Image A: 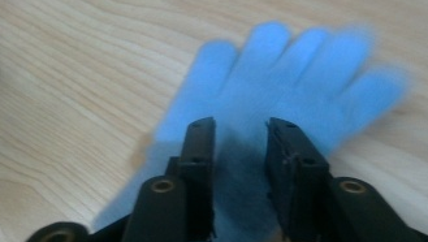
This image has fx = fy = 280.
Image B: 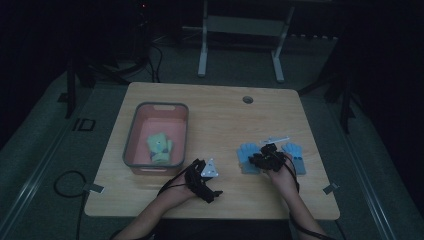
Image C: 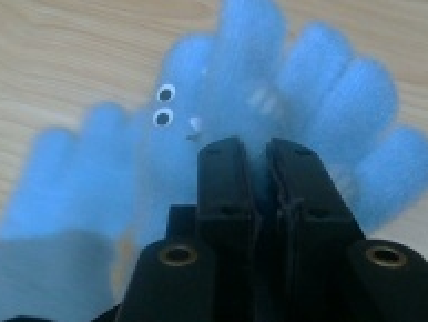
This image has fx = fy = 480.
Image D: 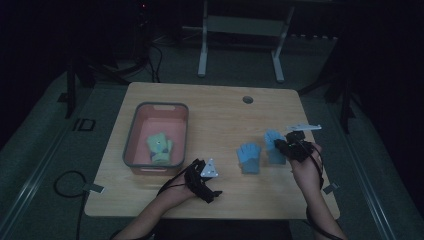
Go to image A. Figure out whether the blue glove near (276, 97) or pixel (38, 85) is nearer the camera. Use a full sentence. Of the blue glove near (276, 97) and pixel (38, 85), the one nearer the lens is the blue glove near (276, 97).
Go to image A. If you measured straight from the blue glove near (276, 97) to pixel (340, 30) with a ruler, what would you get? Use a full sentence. The estimated distance from pixel (340, 30) to the blue glove near (276, 97) is 2.3 in.
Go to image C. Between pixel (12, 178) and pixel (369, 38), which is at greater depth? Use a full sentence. Comparing how far pixel (12, 178) and pixel (369, 38) are from the camera, the farther is pixel (369, 38).
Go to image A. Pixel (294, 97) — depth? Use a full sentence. The range from the camera to pixel (294, 97) is 4.6 in.
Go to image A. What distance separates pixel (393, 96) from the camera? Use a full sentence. Pixel (393, 96) has a depth from the camera of 5.0 in.
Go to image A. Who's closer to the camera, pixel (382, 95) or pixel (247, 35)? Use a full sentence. Of the two, pixel (382, 95) and pixel (247, 35), the one nearest the camera is pixel (382, 95).
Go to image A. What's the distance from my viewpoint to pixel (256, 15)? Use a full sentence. The camera sees pixel (256, 15) at a depth of 6.1 in.
